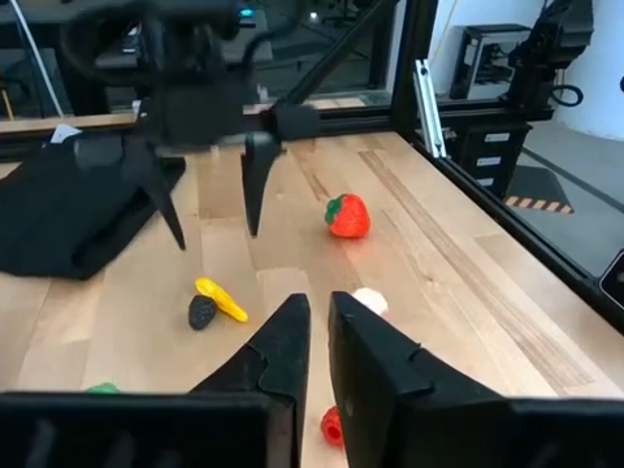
> gripper axis vs the strawberry near <347, 215>: inside 47 mm? (Y/N)
N
> What about the dark berry, within 300 mm of the jaw tips? (Y/N)
Y
> Tell me whether the jaws would still fall short of the strawberry near <347, 215> once pushed 600 mm along their axis. (Y/N)
N
